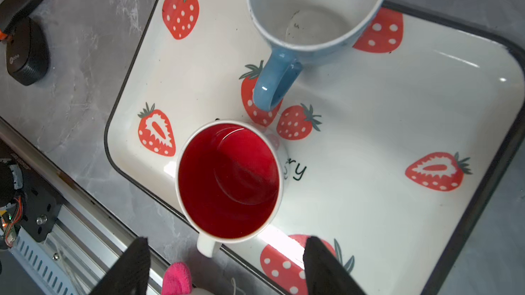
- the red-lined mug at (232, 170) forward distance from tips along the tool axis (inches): 5
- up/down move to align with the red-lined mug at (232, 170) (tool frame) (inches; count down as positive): 3
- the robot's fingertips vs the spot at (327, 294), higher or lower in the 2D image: higher
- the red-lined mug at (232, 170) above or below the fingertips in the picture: above
